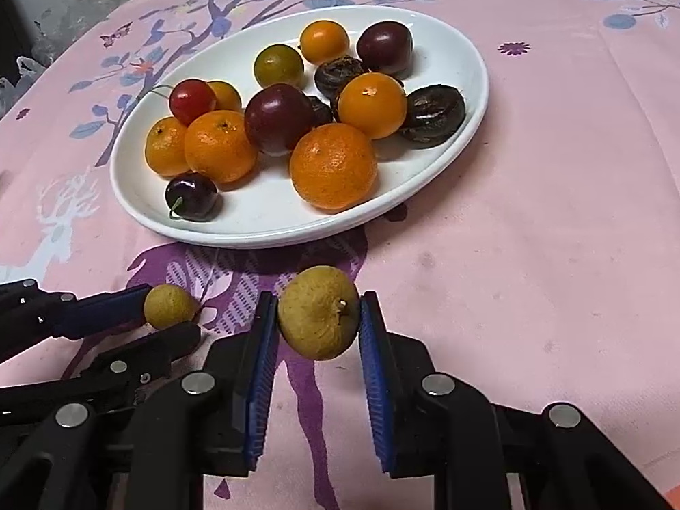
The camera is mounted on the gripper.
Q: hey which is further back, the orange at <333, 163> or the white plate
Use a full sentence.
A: Between the white plate and the orange at <333, 163>, the one that lies farther from the camera is the white plate.
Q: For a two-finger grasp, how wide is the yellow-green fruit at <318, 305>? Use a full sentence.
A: Width-wise, the yellow-green fruit at <318, 305> comes in at 0.022 m.
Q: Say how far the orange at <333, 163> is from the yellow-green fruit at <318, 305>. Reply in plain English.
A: Straight-line distance, the orange at <333, 163> to the yellow-green fruit at <318, 305>: 0.102 m.
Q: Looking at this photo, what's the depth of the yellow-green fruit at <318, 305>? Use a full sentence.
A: The photo places the yellow-green fruit at <318, 305> at a depth of 0.106 m.
